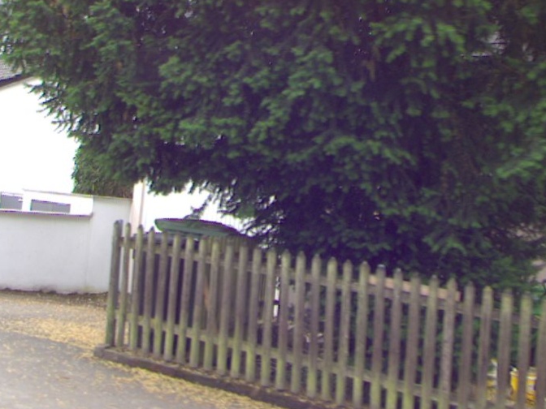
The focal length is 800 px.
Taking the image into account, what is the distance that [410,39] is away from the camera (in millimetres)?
4773

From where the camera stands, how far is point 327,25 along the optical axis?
4.94m

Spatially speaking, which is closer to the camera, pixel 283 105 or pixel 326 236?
pixel 283 105

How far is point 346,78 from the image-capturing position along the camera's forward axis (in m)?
5.26

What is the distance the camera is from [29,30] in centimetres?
598

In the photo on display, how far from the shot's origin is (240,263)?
5785mm

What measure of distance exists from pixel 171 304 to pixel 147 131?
130 cm

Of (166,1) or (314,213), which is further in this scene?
(314,213)

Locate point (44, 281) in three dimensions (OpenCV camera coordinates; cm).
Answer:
(-340, 110, 1184)

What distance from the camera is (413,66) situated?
5.11 metres

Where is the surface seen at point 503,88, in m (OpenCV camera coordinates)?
(1.64, -0.80, 5.74)

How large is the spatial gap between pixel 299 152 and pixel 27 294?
6.79 meters

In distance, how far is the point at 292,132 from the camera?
6287 millimetres

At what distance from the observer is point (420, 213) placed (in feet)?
22.0

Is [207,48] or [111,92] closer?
[207,48]

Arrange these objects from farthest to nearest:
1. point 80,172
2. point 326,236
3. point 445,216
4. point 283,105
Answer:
1. point 80,172
2. point 326,236
3. point 445,216
4. point 283,105

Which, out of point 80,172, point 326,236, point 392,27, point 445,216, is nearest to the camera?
point 392,27

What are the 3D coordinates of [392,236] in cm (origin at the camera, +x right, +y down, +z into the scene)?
(103, 26, 696)

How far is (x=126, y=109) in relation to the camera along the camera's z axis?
686 centimetres

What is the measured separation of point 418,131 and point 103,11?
250 centimetres

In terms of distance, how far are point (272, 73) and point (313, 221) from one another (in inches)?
81.5

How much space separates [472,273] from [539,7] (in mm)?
2545

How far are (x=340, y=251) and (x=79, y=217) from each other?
6035 millimetres
